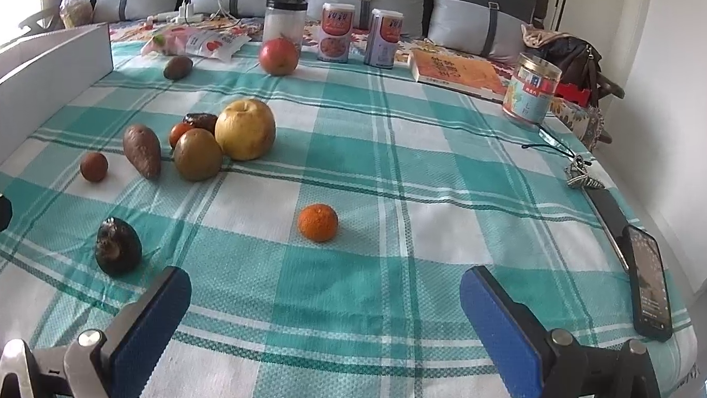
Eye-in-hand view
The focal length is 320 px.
true width of the lone tangerine at pixel column 317, row 222: 3.3 centimetres
depth to the lone tangerine at pixel column 317, row 222: 24.3 centimetres
